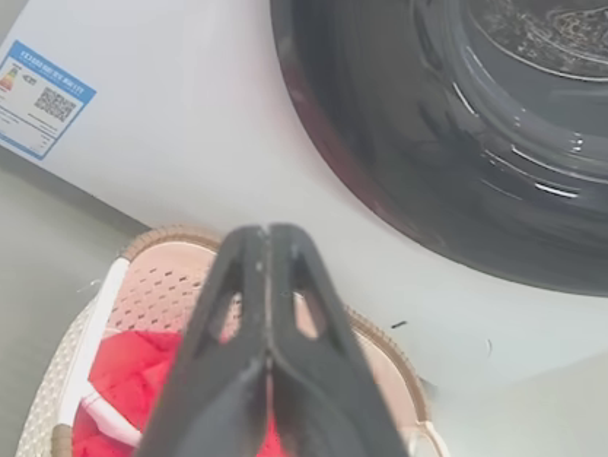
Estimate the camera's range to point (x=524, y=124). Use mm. Somewhere near 487 mm.
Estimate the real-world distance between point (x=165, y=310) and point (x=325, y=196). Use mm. About 161 mm apart.
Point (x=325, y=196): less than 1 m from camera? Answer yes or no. yes
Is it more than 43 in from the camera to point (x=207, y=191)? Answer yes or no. no
